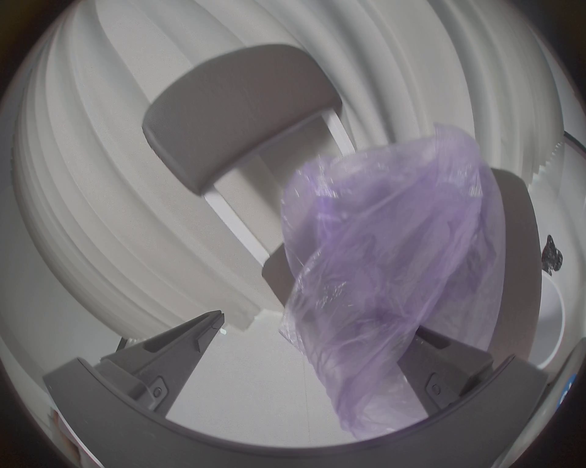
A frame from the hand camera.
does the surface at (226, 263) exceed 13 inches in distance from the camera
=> Yep.
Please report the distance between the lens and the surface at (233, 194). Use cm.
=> 41.2 centimetres, roughly.
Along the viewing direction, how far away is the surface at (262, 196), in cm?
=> The surface at (262, 196) sits about 42.4 centimetres away.
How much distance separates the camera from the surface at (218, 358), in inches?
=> Its depth is about 25.3 inches.
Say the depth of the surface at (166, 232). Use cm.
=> Looks like 45.8 centimetres.
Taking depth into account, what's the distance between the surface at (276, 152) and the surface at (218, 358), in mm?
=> I get 956 millimetres.
